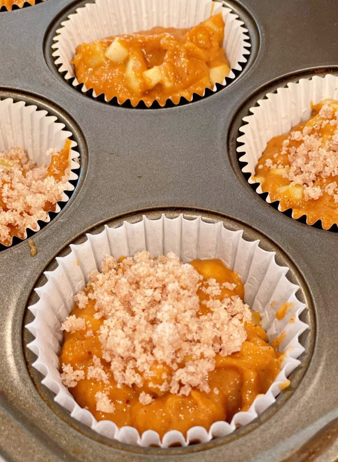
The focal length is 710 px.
Can I get the width of the orange muffin batter located at (x=155, y=400)? Answer in centimeters. Answer: 5.2 centimetres
Which one is farther, camera-wise: the white paper cupcake liner located at (x=188, y=249) or the orange muffin batter located at (x=155, y=400)? Answer: The white paper cupcake liner
Give me the width of the white paper cupcake liner located at (x=188, y=249), please. Answer in centimeters. Answer: 7.0 centimetres
